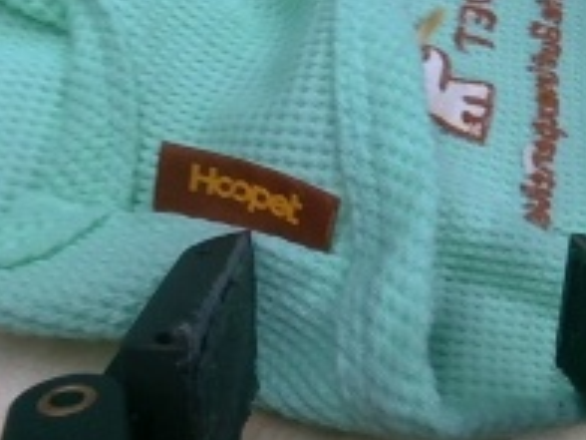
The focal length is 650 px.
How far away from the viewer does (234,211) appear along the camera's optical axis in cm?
9.9

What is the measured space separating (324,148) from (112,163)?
0.033 meters

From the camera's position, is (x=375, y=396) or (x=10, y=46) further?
(x=10, y=46)

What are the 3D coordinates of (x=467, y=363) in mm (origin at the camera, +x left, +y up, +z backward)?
(-26, -21, -94)

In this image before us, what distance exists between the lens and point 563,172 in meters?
0.112

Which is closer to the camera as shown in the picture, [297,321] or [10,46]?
[297,321]

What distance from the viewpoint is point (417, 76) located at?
9.8 centimetres

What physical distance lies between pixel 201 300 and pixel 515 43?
88 millimetres

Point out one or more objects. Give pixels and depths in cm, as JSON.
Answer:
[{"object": "brown label", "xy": [249, 196], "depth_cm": 9.8}]

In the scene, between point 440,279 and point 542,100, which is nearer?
point 440,279

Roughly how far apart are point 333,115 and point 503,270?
3.6cm

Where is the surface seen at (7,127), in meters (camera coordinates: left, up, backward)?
(0.043, 0.014, -0.104)

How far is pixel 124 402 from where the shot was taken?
6.3cm

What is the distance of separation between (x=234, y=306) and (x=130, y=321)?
0.019 meters

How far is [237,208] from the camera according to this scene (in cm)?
9.9

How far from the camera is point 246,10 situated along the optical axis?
119mm

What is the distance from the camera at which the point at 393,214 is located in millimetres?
92

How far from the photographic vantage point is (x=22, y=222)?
3.90 inches
